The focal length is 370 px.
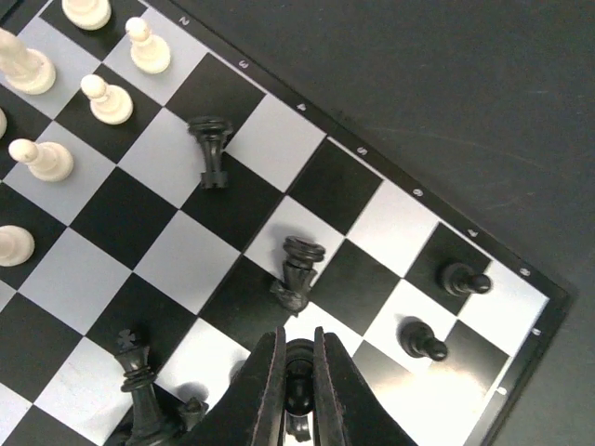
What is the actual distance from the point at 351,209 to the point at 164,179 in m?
0.081

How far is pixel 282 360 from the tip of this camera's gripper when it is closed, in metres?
0.022

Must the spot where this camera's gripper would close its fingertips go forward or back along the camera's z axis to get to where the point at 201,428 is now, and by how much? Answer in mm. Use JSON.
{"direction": "back", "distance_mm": 44}

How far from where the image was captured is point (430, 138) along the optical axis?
7.27 inches

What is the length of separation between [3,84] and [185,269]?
10.6 centimetres

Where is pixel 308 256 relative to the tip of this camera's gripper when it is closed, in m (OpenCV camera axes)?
(0.003, -0.021, 0.048)

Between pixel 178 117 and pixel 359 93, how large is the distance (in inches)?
3.47

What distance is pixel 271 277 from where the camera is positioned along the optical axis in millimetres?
155

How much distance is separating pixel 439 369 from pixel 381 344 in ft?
0.096

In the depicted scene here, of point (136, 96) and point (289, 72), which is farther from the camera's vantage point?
point (289, 72)

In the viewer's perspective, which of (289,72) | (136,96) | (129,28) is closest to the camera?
(129,28)

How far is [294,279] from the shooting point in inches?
5.77

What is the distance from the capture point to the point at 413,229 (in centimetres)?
16.4

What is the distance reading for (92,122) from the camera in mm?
151

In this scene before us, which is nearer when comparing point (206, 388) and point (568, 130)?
point (206, 388)

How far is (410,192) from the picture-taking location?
16.5 cm

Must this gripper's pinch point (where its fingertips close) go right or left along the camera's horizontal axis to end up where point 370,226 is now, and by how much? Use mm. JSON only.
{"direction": "right", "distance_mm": 31}

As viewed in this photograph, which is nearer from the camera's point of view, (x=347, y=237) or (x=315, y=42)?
(x=347, y=237)

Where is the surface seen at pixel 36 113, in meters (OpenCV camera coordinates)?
(-0.108, -0.046, 0.148)

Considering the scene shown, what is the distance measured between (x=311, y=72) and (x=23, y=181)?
135 mm

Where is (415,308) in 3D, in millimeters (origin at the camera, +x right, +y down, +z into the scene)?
(52, 37, 162)

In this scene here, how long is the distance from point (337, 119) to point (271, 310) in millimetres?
89

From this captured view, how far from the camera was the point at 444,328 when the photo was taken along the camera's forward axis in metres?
0.163

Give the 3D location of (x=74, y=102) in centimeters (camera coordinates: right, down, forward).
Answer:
(-9.3, -5.1, 15.0)

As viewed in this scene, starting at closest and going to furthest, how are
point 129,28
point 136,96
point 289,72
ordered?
point 129,28 < point 136,96 < point 289,72

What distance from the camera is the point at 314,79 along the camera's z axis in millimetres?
179

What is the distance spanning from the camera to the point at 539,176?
0.190 meters
